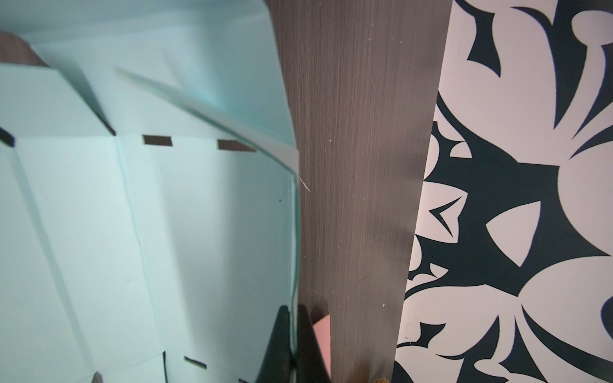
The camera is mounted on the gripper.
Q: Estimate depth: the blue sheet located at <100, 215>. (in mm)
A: Roughly 129 millimeters.
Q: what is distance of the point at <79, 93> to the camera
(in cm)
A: 11.0 centimeters.
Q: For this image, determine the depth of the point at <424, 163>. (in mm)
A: Estimated at 429 millimeters.
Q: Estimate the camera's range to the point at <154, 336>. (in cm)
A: Depth: 17.1 centimeters.
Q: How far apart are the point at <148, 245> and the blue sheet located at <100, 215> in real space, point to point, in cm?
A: My estimate is 3.5 centimeters.
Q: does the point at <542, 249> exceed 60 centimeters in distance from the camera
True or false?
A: false
